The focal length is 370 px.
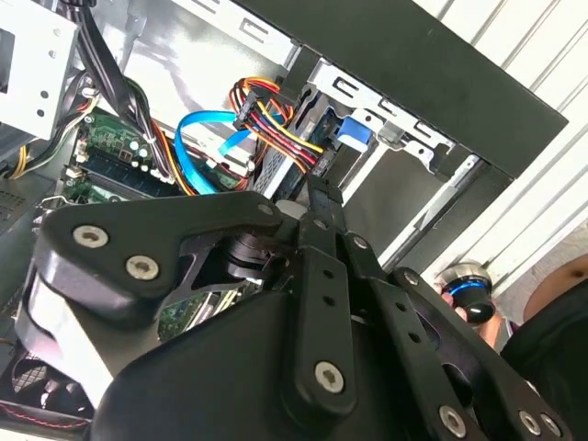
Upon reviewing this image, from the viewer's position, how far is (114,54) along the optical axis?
0.826 ft

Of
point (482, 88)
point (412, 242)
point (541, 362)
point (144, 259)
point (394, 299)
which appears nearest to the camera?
point (144, 259)

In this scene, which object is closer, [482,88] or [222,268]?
[222,268]

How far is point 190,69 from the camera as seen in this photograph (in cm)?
31.6

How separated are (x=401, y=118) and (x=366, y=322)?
0.376 ft

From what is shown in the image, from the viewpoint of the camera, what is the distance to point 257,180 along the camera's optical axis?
0.263m

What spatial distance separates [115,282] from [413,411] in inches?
2.32

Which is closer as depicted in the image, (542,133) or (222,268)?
(222,268)

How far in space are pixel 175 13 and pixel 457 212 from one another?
0.862 feet

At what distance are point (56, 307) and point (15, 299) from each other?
0.423 meters

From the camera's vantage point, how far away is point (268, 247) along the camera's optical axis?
110 millimetres

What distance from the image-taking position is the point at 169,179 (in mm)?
330

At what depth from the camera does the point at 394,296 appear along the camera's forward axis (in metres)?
0.098

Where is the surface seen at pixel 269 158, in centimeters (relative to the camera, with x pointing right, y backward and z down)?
(-1.6, -25.4, -4.2)

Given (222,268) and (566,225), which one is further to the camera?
(566,225)

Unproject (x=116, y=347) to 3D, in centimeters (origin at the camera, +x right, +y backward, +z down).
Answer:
(-3.1, -6.3, 2.3)

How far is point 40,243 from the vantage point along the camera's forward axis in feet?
0.213

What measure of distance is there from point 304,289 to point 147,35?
302mm

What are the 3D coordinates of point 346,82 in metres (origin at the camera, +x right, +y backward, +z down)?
(0.025, -0.163, -0.061)

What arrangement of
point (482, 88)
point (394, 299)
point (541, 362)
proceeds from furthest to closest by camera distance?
point (541, 362) > point (482, 88) > point (394, 299)

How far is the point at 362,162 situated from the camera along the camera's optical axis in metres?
0.205

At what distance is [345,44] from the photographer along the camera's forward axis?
15.1 centimetres

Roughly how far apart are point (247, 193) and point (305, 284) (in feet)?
0.146
